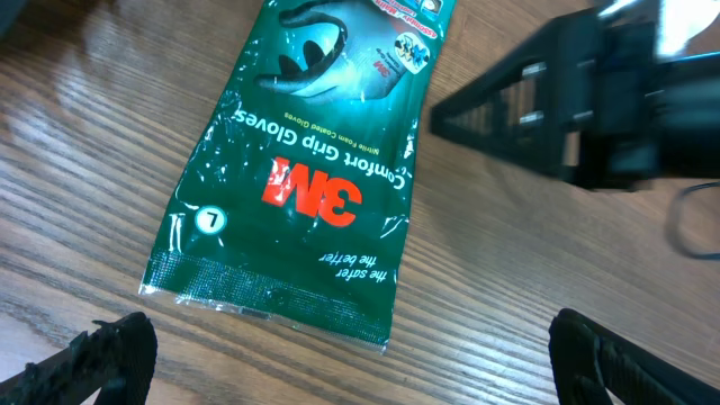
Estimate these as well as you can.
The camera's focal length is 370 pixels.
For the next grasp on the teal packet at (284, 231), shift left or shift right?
From what I can see, left.
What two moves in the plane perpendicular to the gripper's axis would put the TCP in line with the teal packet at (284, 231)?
You'd move 4.3 cm left and 3.4 cm down.
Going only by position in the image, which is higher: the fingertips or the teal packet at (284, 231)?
The teal packet at (284, 231) is higher in the image.
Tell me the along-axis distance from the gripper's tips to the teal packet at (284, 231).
The teal packet at (284, 231): 11.0 cm.
